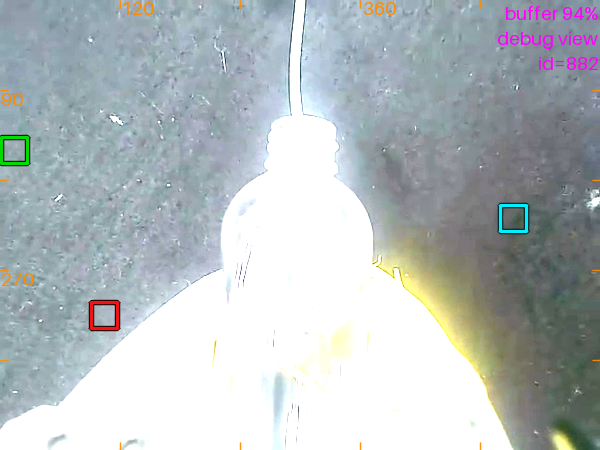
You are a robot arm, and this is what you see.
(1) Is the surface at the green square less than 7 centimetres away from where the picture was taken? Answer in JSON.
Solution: {"estimate": false}
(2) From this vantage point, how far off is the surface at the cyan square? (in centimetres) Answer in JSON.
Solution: {"estimate_cm": 17.3}
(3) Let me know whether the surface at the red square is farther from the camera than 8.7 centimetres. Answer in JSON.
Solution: {"estimate": true}
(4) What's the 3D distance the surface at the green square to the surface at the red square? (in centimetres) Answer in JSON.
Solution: {"estimate_cm": 7.9}
